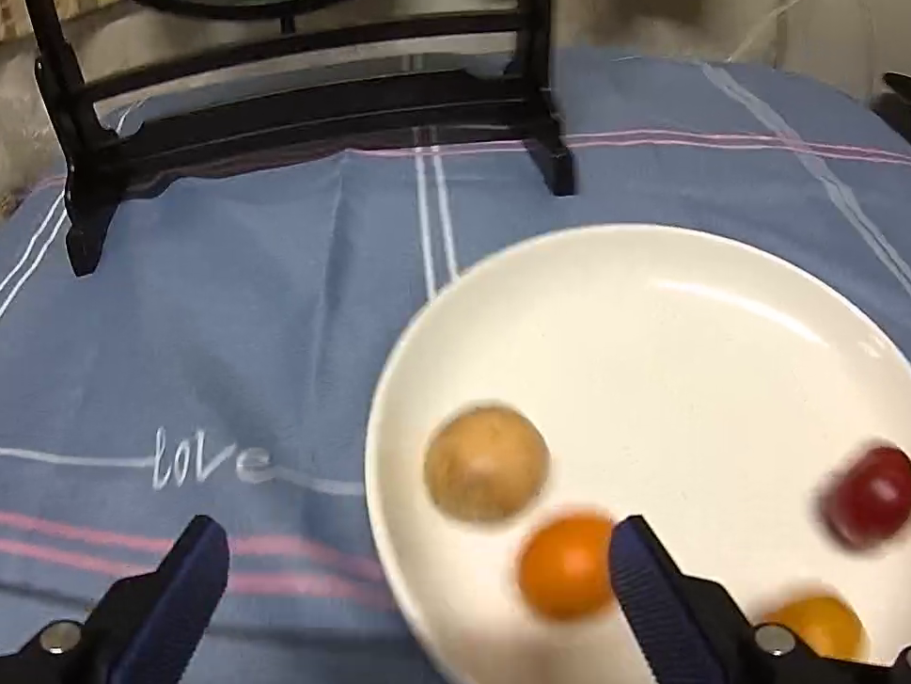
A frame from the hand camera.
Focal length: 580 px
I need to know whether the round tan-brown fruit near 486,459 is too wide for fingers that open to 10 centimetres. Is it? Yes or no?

no

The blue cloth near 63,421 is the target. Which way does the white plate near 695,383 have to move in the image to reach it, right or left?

left

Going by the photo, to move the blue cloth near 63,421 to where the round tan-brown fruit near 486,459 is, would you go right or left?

right

